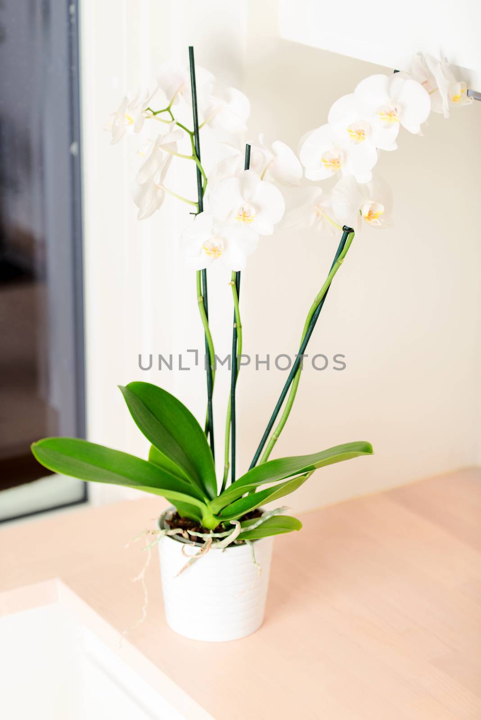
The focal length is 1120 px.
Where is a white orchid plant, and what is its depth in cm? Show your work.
Position in the image: (230, 243)
Endpoints: (165, 531), (364, 81)
Apparent size = √((364 - 165)² + (531 - 81)²) = 492 px
Actual size ≈ 56.3 cm
Depth = focal length × actual size / apparent size = 1120 × 56.3 / 492 = 128.2 cm
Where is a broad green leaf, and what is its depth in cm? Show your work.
Position in the image: (111, 468)
Endpoints: (32, 445), (201, 497)
Apparent size = √((201 - 32)² + (497 - 445)²) = 177 px
Actual size ≈ 20.3 cm
Depth = focal length × actual size / apparent size = 1120 × 20.3 / 177 = 128.5 cm
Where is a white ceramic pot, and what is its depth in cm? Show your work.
Position in the image: (215, 590)
Endpoints: (163, 590), (266, 589)
Apparent size = √((266 - 163)² + (590 - 589)²) = 103 px
Actual size ≈ 12.5 cm
Depth = focal length × actual size / apparent size = 1120 × 12.5 / 103 = 135.9 cm
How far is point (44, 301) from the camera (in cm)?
168.0
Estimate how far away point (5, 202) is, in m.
1.607
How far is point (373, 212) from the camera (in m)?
1.245
